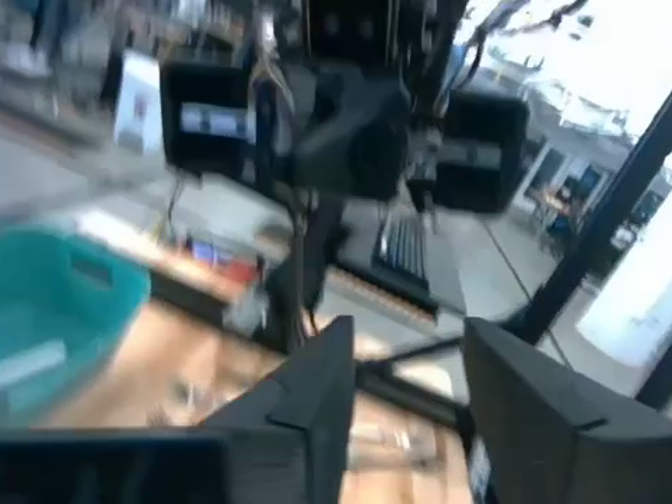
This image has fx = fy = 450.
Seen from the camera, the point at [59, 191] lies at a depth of 2.8 m.
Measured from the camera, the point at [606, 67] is 4.3 m away.
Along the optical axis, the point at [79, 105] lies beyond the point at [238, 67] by 4.0 m.
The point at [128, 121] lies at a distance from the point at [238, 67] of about 4.1 m.
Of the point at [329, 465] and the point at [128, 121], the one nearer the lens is the point at [329, 465].
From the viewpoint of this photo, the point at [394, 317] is 1.1 m away.
